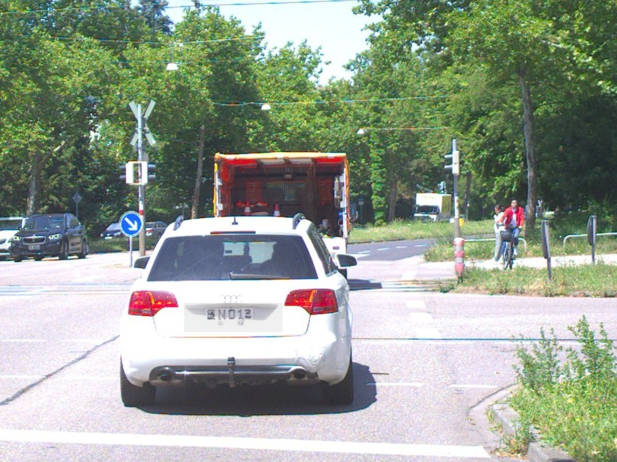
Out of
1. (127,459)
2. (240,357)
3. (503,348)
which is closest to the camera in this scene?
(127,459)

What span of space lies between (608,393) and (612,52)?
139 feet

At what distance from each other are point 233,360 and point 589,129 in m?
56.6

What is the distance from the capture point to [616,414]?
12738 mm

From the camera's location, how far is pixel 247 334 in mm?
13719

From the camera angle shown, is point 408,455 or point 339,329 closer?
point 408,455

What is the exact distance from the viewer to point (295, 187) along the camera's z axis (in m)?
35.7

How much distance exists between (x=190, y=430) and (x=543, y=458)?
106 inches

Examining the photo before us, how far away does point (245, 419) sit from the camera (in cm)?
1400

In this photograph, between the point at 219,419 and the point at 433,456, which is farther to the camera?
the point at 219,419

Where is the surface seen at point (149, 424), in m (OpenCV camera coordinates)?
(-1.11, 1.34, 13.69)

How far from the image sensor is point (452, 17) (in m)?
62.8

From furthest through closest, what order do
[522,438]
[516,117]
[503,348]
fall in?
[516,117]
[503,348]
[522,438]

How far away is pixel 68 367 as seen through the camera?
18101 millimetres

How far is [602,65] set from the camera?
5813 cm

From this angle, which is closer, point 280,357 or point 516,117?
point 280,357

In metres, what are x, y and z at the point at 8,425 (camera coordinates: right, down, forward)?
(-2.12, 1.37, 13.83)

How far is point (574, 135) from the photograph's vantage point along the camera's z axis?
6977 centimetres

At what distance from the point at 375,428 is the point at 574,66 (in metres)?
52.6

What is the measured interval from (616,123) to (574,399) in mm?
55827

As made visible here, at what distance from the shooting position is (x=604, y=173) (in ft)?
224

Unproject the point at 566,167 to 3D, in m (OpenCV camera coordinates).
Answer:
(10.06, -2.46, 76.83)

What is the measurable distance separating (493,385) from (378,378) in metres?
1.11
